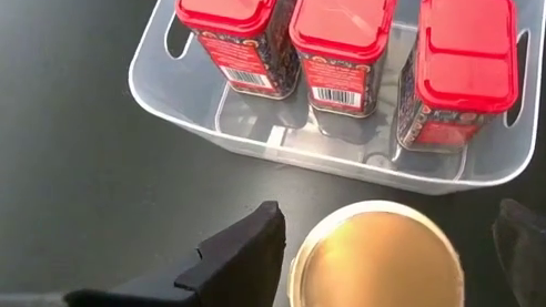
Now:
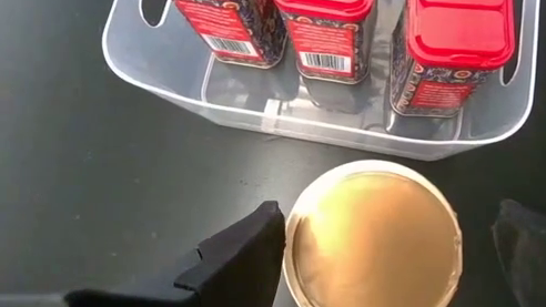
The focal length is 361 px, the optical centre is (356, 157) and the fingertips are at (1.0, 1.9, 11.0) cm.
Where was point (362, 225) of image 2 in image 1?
[367, 264]
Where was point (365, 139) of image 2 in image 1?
[369, 172]
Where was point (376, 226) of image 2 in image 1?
[380, 266]
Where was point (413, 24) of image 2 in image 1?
[422, 69]
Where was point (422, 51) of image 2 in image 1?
[430, 95]
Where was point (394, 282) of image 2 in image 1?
out of view
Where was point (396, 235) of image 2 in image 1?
[400, 273]
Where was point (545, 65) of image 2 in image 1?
out of view
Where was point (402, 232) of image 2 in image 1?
[405, 270]
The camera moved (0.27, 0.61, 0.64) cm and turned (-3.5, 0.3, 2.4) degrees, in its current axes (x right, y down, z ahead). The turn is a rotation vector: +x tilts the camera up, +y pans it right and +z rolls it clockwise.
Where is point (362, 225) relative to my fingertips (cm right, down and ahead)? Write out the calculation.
Same point in image 1: (367, 264)
Lens distortion: small
Without the rotation = (367, 264) rotated by (3.5, -0.3, -2.4) degrees = (369, 240)
Shift in y = 240 − 225 = 15 px
Pixels from centre = 240 − 157 = 83 px
Depth = (focal length × move down − pixels from centre × move ahead) / shift = (361 × 0.61 − 83 × 0.64) / 15 = (220.21 − 53.12) / 15 = 167.09 / 15 = 11.1 cm
Right of the camera = (x − centre x) × depth / focal length = (362 − 356) × 11.1 / 361 = 0.2 cm
Down from the camera = (y − centre y) × depth / focal length = (225 − 157) × 11.1 / 361 = 2.1 cm
Offset = (right, down, depth) − fingertips = (0.2, 2.1, 11.1) − (1.0, 1.9, 11.0) = (-0.8, 0.2, 0.1) cm
Between the fingers? yes
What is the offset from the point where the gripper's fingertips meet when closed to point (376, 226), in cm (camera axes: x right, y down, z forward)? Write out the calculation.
Same point in image 1: (380, 266)
Lens distortion: small
Without the rotation = (380, 266) rotated by (3.5, -0.3, -2.4) degrees = (382, 241)
Shift in y = 241 − 226 = 15 px
Pixels from centre = 241 − 157 = 84 px
Depth = (focal length × move down − pixels from centre × move ahead) / shift = (361 × 0.61 − 84 × 0.64) / 15 = (220.21 − 53.76) / 15 = 166.45 / 15 = 11.1 cm
Right of the camera = (x − centre x) × depth / focal length = (376 − 356) × 11.1 / 361 = 0.6 cm
Down from the camera = (y − centre y) × depth / focal length = (226 − 157) × 11.1 / 361 = 2.1 cm
Offset = (right, down, depth) − fingertips = (0.6, 2.1, 11.1) − (1.0, 1.9, 11.0) = (-0.4, 0.2, 0.1) cm
Between the fingers? yes
